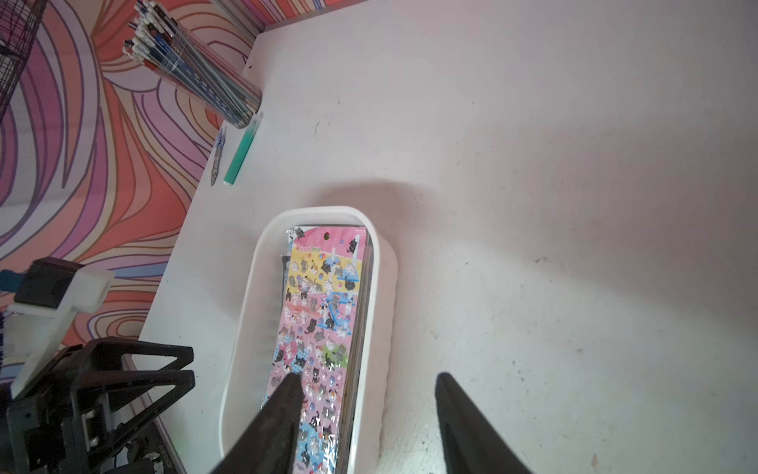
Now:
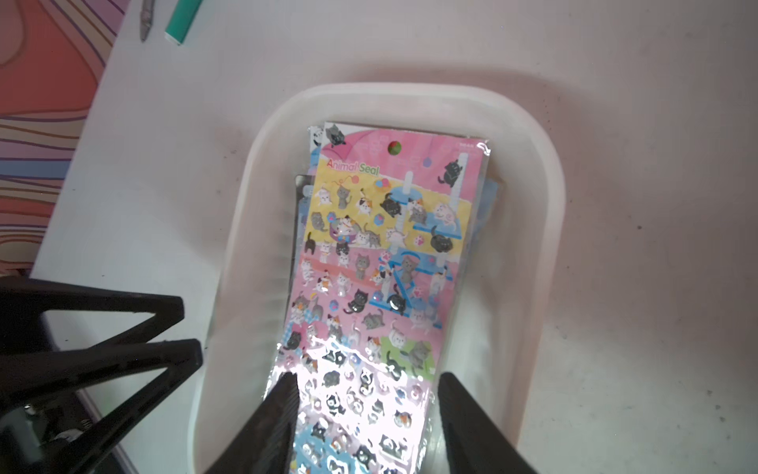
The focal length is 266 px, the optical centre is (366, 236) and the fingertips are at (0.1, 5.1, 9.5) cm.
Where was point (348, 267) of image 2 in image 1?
[306, 306]
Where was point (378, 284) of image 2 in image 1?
[321, 313]
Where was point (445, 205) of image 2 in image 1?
[350, 264]
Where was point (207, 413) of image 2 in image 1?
[228, 411]
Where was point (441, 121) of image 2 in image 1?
[345, 220]
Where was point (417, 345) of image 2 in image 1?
[340, 347]
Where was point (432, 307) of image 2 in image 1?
[346, 323]
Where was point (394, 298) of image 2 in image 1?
[328, 321]
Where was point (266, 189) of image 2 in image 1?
[265, 266]
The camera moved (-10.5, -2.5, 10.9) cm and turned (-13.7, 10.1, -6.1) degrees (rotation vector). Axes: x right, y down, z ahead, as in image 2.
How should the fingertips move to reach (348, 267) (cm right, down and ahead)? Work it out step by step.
Same point in image 1: (306, 306)
Lens distortion: small
With the camera's turn undone = (306, 306) rotated by (13.7, -10.1, 6.1) degrees = (253, 233)
Disparity in x = 253 - 348 = -95 px
Pixels from centre = 253 - 366 = -113 px
Depth = (focal length * move right - pixels from centre * move ahead) / disparity = (266 * (-10.5) - (-113) * 10.9) / (-95) = (-2793 - (-1231.7)) / (-95) = -1561.3 / (-95) = 16.4 cm
Right of the camera = (x - centre x) * depth / focal length = (348 - 366) * 16.4 / 266 = -1.1 cm
Down from the camera = (y - centre y) * depth / focal length = (267 - 236) * 16.4 / 266 = 1.9 cm
From the fingertips = (right, down, depth) - fingertips = (-1.1, 1.9, 16.4) - (0.1, 5.1, 9.5) = (-1.2, -3.2, 6.9) cm
Between the fingers? no
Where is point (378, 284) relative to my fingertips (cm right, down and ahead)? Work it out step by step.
Same point in image 1: (321, 313)
Lens distortion: small
With the camera's turn undone = (321, 313) rotated by (13.7, -10.1, 6.1) degrees = (269, 242)
Disparity in x = 269 - 378 = -109 px
Pixels from centre = 269 - 366 = -97 px
Depth = (focal length * move right - pixels from centre * move ahead) / disparity = (266 * (-10.5) - (-97) * 10.9) / (-109) = (-2793 - (-1057.3)) / (-109) = -1735.7 / (-109) = 15.9 cm
Right of the camera ≈ 0.7 cm
Down from the camera ≈ 2.7 cm
From the fingertips = (right, down, depth) - fingertips = (0.7, 2.7, 15.9) - (0.1, 5.1, 9.5) = (0.6, -2.4, 6.4) cm
Between the fingers? no
